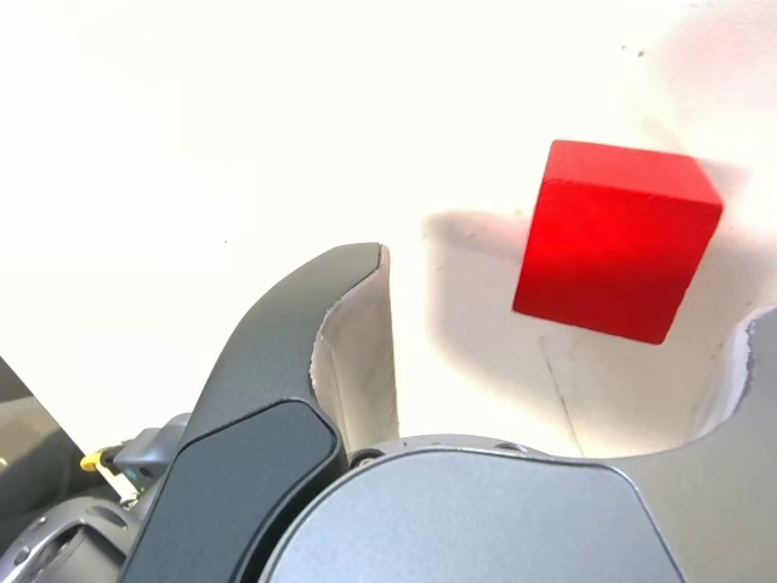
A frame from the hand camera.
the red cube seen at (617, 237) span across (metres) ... 0.04
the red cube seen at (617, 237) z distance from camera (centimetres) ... 11
